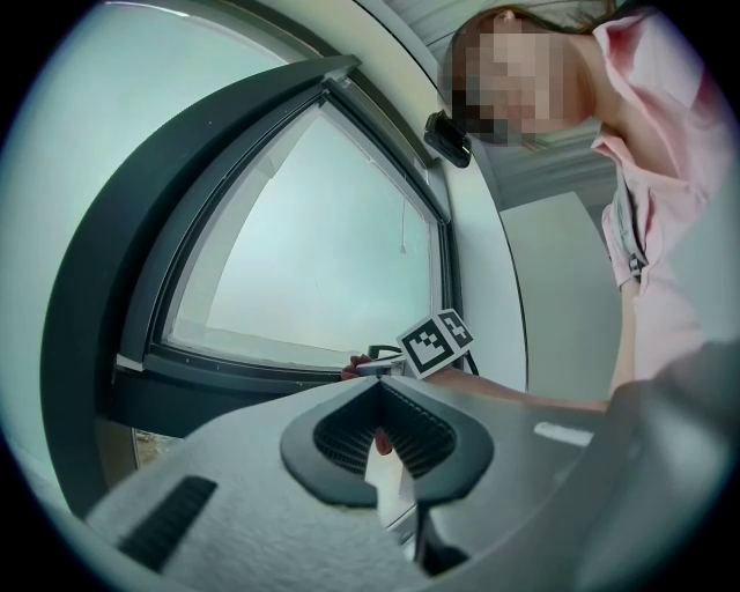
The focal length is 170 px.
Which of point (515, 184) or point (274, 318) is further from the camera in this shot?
point (515, 184)

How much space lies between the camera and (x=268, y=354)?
0.867ft

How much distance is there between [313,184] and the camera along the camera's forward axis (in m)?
0.386

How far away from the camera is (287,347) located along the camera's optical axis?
291mm

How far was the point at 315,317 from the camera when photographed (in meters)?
0.344

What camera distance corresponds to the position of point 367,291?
1.542 feet

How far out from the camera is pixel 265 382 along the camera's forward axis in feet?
0.606

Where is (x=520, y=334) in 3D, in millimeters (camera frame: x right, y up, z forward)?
(568, -164, 554)

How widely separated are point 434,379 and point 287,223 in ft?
1.246

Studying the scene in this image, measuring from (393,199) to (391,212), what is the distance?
0.272ft

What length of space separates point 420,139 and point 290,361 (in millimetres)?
1497

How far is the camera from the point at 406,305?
1.991ft

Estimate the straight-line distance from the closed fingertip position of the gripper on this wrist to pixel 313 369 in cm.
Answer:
23.1

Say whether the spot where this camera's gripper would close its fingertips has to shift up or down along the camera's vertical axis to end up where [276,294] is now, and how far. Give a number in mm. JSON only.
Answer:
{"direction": "up", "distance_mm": 50}

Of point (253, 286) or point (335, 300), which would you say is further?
point (335, 300)

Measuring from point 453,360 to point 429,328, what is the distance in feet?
0.158

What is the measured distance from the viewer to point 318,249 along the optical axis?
1.229 feet

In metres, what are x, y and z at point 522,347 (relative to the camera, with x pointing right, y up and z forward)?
(0.564, -0.211, 0.537)

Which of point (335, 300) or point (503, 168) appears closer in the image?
point (335, 300)

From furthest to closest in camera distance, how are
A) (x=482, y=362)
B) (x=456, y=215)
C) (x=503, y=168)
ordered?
(x=503, y=168), (x=456, y=215), (x=482, y=362)

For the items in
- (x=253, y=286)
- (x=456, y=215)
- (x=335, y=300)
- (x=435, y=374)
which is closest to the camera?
(x=435, y=374)

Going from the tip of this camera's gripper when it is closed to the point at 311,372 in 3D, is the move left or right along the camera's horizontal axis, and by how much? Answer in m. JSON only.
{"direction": "left", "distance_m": 0.109}

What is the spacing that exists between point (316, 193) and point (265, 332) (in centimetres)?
33.9

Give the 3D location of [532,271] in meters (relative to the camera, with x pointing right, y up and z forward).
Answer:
(0.662, 0.090, 0.586)

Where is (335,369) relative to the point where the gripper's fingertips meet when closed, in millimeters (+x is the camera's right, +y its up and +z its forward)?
(-86, -102, 222)

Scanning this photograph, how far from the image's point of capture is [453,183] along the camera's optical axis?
3.214 ft

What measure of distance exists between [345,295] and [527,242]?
0.821 metres
